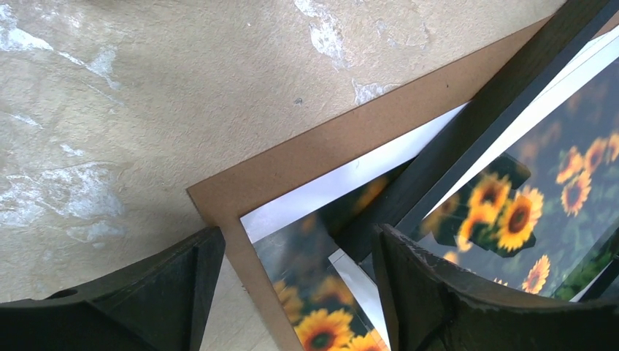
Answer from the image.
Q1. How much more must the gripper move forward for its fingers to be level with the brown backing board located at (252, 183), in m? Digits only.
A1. 0.018

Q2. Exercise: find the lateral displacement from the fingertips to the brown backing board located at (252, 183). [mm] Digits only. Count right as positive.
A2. -22

